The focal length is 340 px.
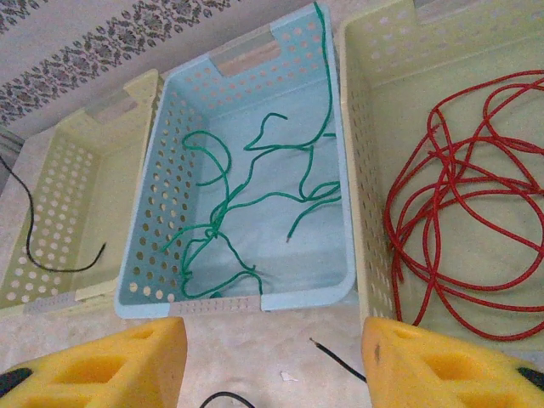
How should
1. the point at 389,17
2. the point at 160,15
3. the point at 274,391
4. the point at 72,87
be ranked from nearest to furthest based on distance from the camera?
the point at 274,391 → the point at 389,17 → the point at 160,15 → the point at 72,87

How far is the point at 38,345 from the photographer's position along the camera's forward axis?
0.435 meters

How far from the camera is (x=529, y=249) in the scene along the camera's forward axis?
0.765 ft

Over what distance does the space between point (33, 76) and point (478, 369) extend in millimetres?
815

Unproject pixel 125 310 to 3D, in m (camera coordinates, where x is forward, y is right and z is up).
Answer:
(0.273, -0.121, -0.085)

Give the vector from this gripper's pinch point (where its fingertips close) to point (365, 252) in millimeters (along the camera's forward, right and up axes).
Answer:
(114, 57, 7)

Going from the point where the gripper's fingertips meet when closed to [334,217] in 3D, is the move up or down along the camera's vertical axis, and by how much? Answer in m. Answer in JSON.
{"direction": "up", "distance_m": 0.026}

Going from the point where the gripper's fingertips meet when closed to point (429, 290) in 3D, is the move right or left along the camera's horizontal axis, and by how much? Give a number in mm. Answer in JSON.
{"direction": "right", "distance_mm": 112}

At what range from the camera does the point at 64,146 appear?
50.5 centimetres

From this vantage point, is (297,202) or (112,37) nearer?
(297,202)

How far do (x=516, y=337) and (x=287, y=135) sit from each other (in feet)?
0.914

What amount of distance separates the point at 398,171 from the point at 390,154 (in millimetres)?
21

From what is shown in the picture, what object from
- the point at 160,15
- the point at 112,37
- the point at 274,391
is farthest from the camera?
the point at 112,37

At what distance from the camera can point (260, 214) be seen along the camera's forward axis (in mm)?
356

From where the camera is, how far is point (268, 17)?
20.87 inches

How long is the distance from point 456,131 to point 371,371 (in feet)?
0.898

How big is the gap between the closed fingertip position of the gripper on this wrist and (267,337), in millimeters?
220

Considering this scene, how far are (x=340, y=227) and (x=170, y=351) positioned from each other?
0.245m

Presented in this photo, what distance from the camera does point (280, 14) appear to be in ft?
1.725

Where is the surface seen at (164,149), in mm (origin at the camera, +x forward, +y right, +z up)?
(376, -121, 66)

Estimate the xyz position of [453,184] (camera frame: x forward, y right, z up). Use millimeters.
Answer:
(250, 136, 18)

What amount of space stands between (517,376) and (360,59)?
0.325 meters

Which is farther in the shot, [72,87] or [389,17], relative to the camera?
[72,87]

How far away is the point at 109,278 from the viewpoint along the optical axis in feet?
1.400

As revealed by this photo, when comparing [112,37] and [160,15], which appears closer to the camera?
[160,15]

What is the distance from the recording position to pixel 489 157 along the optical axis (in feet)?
0.893

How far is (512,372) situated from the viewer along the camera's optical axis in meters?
0.062
